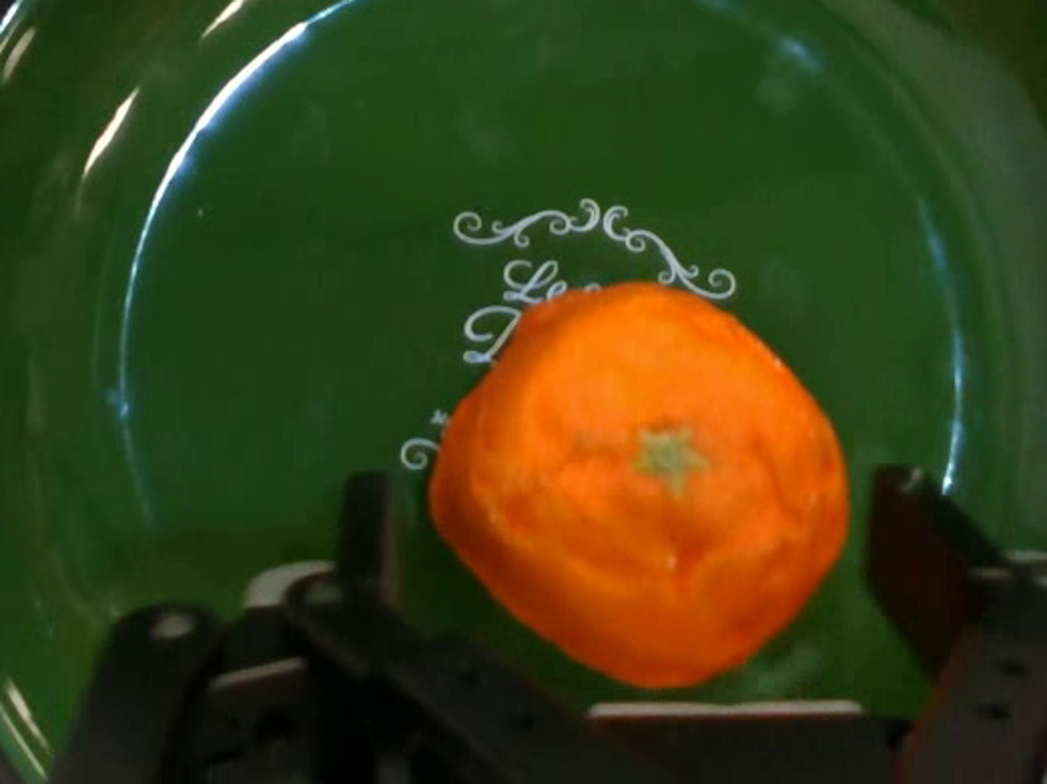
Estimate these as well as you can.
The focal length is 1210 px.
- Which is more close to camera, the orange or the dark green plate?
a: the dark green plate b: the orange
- b: the orange
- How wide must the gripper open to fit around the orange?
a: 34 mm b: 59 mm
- b: 59 mm
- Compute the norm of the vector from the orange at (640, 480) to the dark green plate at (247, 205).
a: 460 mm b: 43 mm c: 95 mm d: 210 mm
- c: 95 mm
